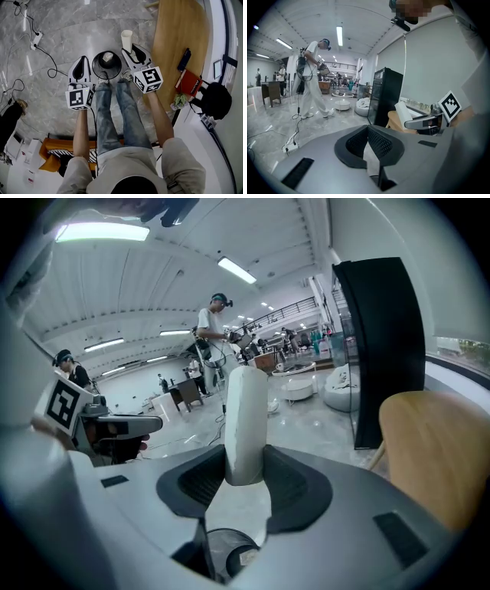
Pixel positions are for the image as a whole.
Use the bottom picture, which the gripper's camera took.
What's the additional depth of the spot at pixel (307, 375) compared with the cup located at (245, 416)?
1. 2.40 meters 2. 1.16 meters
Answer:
1
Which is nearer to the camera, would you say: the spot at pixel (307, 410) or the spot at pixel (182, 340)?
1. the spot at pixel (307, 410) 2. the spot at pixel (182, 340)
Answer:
1
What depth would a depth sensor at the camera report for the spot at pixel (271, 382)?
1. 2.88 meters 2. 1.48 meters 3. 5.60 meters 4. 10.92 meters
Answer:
1
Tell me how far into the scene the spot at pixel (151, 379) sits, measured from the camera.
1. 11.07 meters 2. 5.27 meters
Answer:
2
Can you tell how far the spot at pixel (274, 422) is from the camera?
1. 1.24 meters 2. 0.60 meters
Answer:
1
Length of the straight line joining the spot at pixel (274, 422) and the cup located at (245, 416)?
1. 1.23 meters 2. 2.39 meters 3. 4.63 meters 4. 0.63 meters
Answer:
1
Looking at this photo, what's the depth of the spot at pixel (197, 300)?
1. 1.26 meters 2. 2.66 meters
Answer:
2
